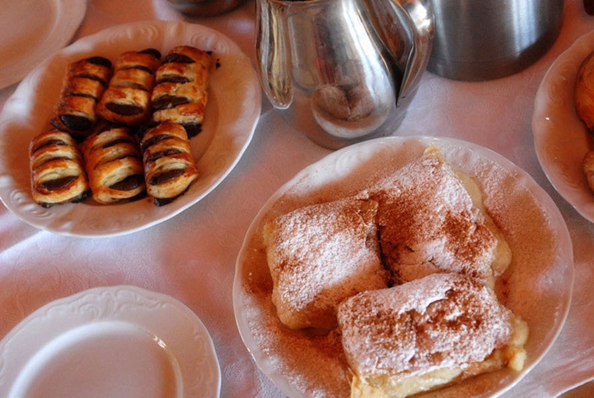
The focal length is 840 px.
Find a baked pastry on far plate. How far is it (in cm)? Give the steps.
Position in the image: (182, 88)
Edges: (177, 122), (188, 45)
Span in pixels = √((188 − 177)² + (122 − 45)²) = 78 px
Physical span ≈ 6.1 cm
Distance = focal length × physical span ÷ span in pixels = 840 × 6.1 ÷ 78 = 65.7 cm
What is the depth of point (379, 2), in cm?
51.0
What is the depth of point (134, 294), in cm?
55.4
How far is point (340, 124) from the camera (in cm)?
56.3
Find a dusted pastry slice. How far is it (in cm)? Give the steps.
Position in the image: (437, 223)
Edges: (385, 179), (498, 275)
Span in pixels = √((498 − 385)² + (275 − 179)²) = 148 px
Physical span ≈ 9.0 cm
Distance = focal length × physical span ÷ span in pixels = 840 × 9.0 ÷ 148 = 51.1 cm
